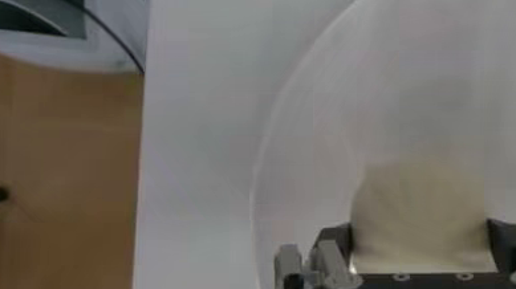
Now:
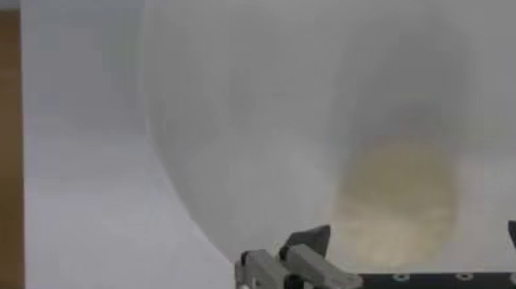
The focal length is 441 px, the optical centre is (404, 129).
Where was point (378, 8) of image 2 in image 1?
[478, 143]
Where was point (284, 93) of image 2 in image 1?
hidden
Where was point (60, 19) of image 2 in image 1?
[175, 158]
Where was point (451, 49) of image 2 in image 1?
out of view
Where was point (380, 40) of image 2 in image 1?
[478, 175]
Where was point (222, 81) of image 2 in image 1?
[322, 220]
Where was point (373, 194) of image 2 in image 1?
out of view
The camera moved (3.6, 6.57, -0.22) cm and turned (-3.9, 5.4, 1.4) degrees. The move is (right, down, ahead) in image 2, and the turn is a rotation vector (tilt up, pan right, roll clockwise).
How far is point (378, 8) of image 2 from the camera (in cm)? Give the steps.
Same point in image 1: (478, 143)
Lens distortion: small
Corrected for the turn = (478, 143) rotated by (3.9, -5.4, -1.4) degrees = (436, 112)
Disparity in y = 112 - 8 = 104 px
Pixels from centre = 112 - 129 = -17 px
Depth = (focal length * move down - pixels from centre * move ahead) / disparity = (441 * 6.57 - (-17) * (-0.22)) / 104 = (2897.37 - 3.74) / 104 = 2893.63 / 104 = 27.8 cm
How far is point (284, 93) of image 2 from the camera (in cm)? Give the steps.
Same point in image 1: hidden, so can't triangulate
Estimated depth: about 27.1 cm
